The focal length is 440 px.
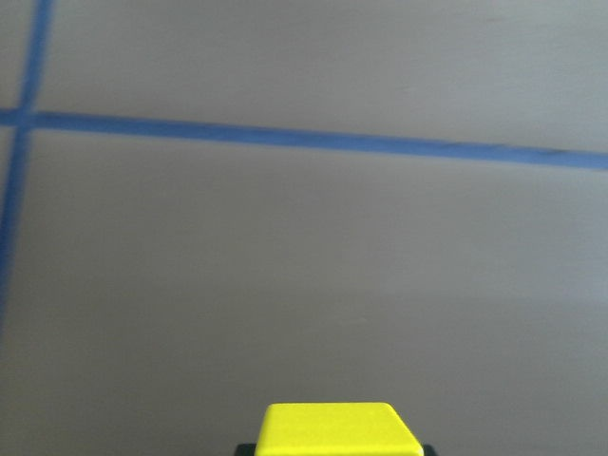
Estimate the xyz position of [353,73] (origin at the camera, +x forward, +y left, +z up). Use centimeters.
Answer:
(27.9, -3.1, 9.9)

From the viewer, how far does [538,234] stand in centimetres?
27.7

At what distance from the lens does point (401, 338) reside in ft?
0.866

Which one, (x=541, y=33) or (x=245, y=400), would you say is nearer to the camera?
(x=245, y=400)

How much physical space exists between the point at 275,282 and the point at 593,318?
0.199 metres

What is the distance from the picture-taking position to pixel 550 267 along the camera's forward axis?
0.276m

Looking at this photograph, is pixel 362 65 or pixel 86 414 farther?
pixel 362 65

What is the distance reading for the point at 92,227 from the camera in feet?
0.845

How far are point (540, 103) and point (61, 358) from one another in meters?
0.331

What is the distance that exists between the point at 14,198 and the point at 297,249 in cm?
16.7

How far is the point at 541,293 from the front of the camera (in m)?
0.274

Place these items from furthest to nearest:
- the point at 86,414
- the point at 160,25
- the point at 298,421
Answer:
the point at 160,25, the point at 86,414, the point at 298,421

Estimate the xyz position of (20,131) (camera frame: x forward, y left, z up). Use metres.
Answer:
(0.260, 0.168, 0.059)

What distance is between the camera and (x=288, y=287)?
262 millimetres

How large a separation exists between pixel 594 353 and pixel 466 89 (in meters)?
0.183

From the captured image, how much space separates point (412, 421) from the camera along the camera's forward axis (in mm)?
259

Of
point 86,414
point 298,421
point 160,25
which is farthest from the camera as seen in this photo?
point 160,25

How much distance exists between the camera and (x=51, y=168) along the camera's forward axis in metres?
0.259

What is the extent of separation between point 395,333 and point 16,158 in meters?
0.247

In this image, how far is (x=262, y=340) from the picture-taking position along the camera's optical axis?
0.846ft

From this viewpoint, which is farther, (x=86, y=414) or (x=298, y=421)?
(x=86, y=414)

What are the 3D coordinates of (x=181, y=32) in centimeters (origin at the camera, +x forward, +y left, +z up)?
(27.4, 7.6, 12.3)
